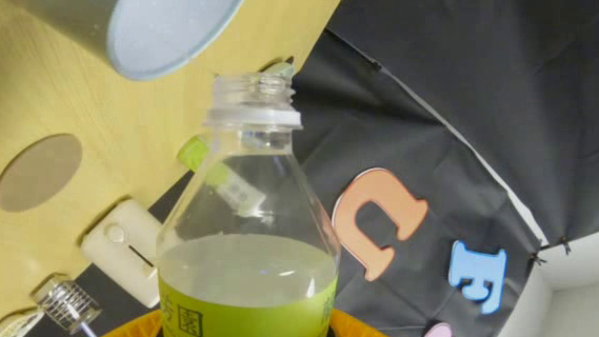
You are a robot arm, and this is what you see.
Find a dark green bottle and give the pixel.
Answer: no dark green bottle in this image
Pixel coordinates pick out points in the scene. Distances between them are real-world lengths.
The spot at <396, 33> to the spot at <317, 217>, how far? Spell it out.
Answer: forty inches
